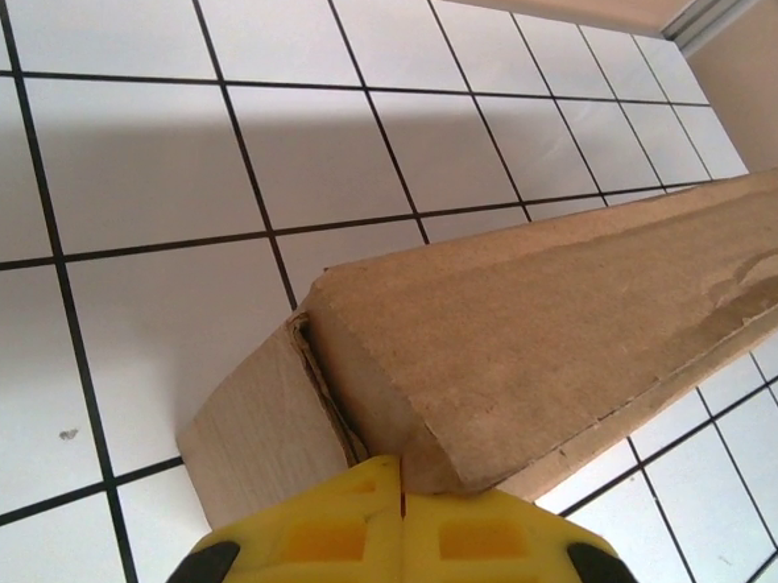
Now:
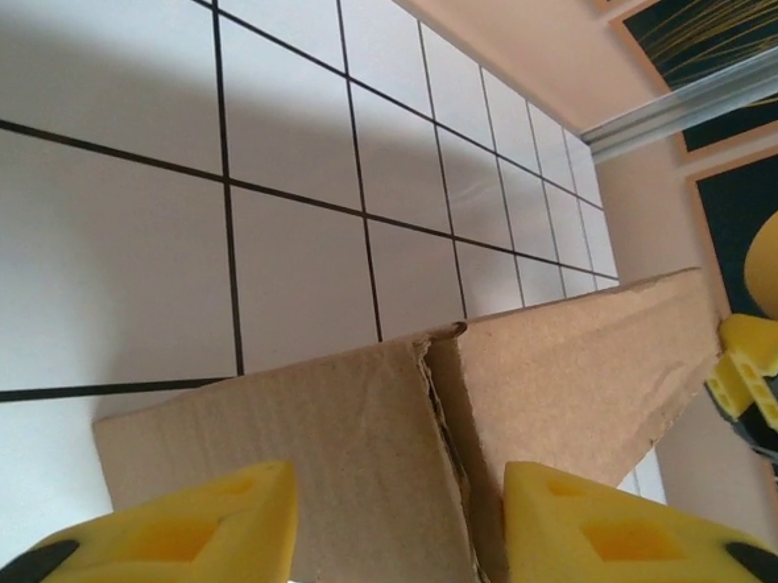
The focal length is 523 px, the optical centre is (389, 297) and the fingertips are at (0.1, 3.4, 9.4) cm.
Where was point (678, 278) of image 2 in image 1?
[763, 175]
